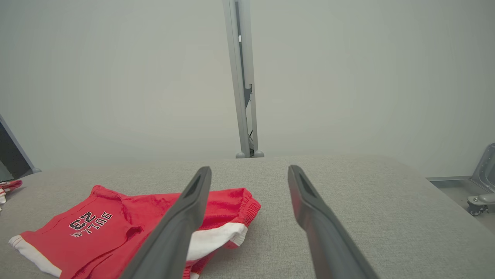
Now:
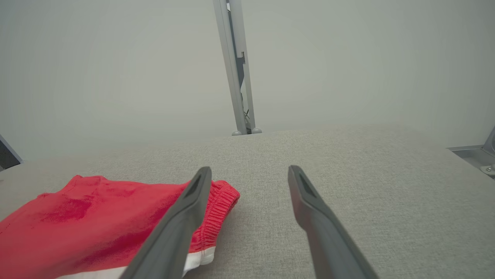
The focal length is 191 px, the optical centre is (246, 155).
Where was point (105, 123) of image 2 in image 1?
[119, 138]
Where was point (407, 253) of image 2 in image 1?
[381, 268]
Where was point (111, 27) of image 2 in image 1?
[135, 55]
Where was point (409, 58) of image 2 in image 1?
[399, 95]
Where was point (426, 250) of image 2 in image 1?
[397, 266]
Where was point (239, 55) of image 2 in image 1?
[247, 86]
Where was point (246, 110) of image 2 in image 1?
[249, 131]
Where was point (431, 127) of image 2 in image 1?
[422, 157]
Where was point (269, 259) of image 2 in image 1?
[269, 268]
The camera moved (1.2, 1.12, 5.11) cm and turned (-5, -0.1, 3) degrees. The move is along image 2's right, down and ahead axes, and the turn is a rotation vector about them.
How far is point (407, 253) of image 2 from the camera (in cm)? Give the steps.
Same point in image 1: (381, 268)
Lens distortion: too large to triangulate
Depth ≈ 17.0 cm
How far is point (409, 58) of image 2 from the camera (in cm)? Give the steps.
Same point in image 1: (399, 95)
Lens distortion: too large to triangulate
Depth ≈ 56.8 cm
